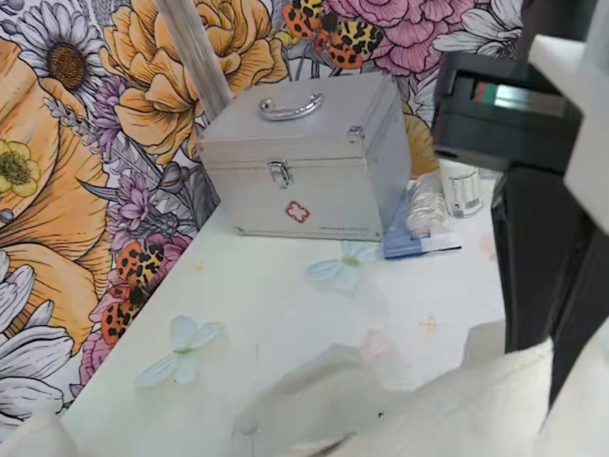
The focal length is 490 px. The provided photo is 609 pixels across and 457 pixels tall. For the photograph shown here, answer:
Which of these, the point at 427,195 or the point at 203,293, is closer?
the point at 427,195

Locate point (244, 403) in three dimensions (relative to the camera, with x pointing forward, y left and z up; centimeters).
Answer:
(55.7, 6.4, -18.3)

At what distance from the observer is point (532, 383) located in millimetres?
143

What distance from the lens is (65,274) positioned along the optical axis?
65.7 cm

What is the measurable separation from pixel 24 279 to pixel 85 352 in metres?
0.128

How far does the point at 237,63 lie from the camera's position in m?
0.827

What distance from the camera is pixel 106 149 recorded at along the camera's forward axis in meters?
0.705

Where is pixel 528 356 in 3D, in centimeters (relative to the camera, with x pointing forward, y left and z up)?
(14.4, -6.9, -3.7)

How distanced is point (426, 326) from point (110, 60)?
1.772 feet

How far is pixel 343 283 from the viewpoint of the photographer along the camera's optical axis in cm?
63.7

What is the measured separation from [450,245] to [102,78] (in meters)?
0.511

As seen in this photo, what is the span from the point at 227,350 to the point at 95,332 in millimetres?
200

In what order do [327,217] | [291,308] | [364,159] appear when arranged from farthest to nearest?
[327,217] > [291,308] > [364,159]

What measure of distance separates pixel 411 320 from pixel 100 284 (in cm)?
42.6

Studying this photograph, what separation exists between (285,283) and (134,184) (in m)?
0.267

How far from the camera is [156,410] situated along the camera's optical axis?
59.2cm

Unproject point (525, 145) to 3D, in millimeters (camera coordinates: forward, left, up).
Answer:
(134, -63, 22)

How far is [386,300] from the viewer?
1.941 feet

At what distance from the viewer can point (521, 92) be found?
13.5 centimetres

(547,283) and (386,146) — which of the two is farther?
(386,146)

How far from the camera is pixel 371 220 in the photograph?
0.652 metres

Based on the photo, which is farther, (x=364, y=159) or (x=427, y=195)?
(x=427, y=195)

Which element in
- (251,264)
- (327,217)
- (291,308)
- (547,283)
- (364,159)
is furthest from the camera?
(251,264)
